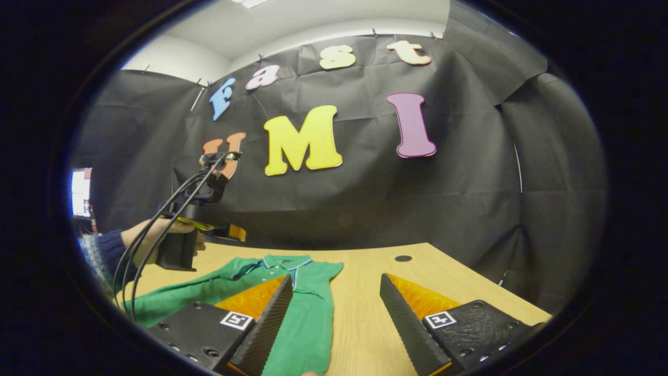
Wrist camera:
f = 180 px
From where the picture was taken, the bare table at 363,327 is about 20.2 centimetres away.
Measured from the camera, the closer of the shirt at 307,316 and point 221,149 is the shirt at 307,316.
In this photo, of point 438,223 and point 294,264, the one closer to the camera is point 294,264.
